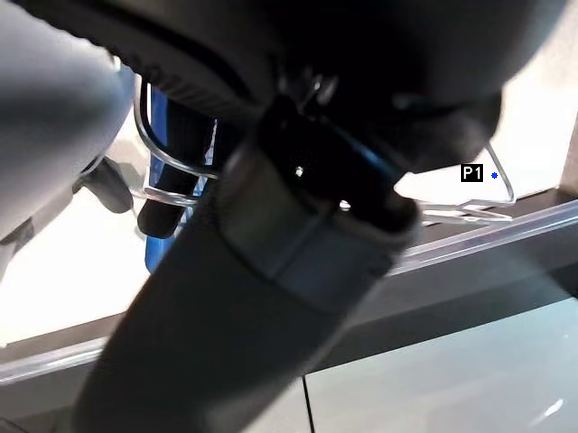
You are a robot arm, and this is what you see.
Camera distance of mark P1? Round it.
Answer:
65 cm
